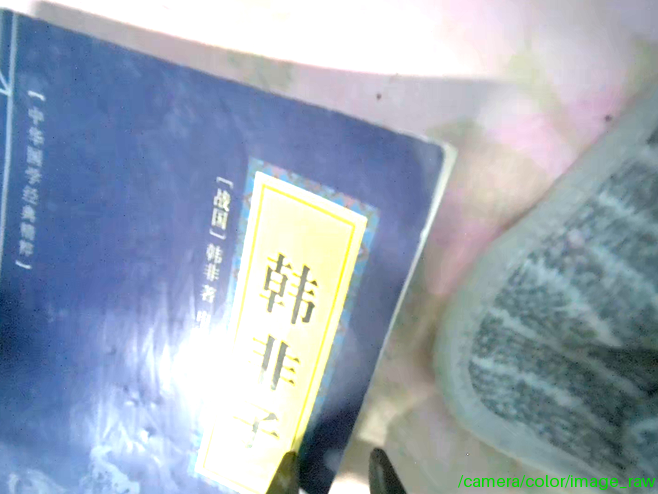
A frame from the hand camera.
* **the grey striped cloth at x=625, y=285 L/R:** right
